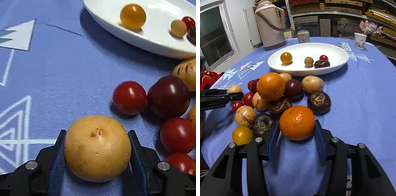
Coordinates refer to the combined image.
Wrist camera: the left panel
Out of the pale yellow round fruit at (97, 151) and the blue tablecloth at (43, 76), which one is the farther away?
the blue tablecloth

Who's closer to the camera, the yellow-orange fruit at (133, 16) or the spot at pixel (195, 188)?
the spot at pixel (195, 188)

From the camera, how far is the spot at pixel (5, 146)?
12.3 centimeters

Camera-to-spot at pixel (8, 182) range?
6.8 centimeters

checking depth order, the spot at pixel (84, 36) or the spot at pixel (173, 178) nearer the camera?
the spot at pixel (173, 178)

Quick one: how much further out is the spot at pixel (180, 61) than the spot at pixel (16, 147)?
8.1 centimeters

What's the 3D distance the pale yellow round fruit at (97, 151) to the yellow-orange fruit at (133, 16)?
18.7 centimeters

